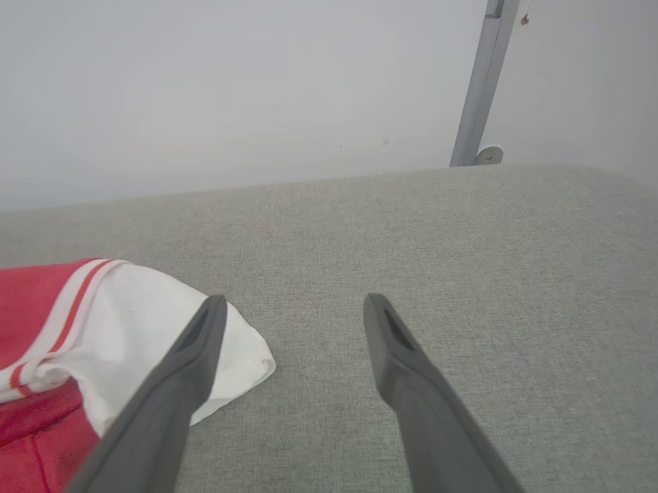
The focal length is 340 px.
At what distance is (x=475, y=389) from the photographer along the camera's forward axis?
0.205 m

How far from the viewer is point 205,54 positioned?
40.5 centimetres

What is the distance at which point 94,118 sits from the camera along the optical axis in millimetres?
434

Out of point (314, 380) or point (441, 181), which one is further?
point (441, 181)

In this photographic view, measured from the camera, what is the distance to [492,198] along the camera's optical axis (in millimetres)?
346

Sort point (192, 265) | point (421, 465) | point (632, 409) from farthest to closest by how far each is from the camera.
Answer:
point (192, 265)
point (632, 409)
point (421, 465)

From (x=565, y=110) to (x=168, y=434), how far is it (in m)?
0.686

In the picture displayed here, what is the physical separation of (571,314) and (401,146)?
1.173 ft

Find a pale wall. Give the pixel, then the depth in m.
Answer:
(158, 89), 0.423 m

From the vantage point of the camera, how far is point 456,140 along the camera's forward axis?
549mm

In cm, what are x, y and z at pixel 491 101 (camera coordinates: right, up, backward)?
(24.0, 21.6, -53.2)

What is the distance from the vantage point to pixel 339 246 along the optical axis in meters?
0.290

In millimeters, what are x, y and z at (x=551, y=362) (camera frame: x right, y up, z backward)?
(133, -70, -219)

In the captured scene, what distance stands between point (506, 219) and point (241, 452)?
28.3cm

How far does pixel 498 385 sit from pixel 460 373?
0.021 metres

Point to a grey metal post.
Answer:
[476, 83]

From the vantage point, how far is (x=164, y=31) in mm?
380

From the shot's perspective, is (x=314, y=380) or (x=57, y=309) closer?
(x=57, y=309)

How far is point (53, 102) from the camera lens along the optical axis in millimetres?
410
